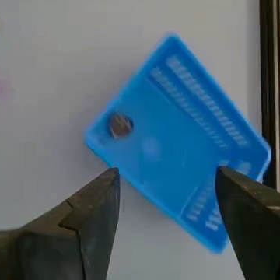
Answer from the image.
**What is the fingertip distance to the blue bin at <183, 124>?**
6.5 inches.

